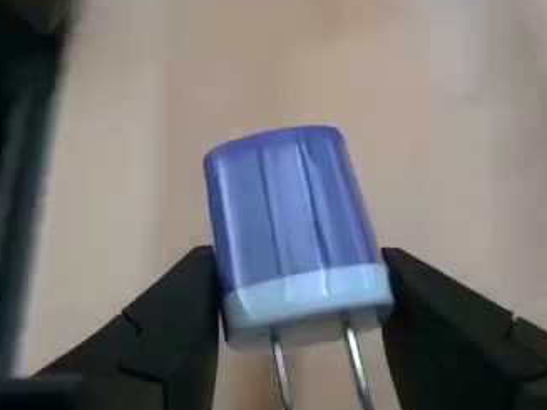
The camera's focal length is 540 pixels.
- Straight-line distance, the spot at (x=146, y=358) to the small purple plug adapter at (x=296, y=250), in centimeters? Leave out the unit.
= 3.2
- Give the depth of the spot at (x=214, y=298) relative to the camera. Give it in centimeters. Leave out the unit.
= 8.8
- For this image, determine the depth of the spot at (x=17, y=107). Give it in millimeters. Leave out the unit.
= 226
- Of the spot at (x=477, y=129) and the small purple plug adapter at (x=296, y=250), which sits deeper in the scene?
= spot at (x=477, y=129)
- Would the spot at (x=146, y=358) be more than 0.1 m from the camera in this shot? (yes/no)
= no
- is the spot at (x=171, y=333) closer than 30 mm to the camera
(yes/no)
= no
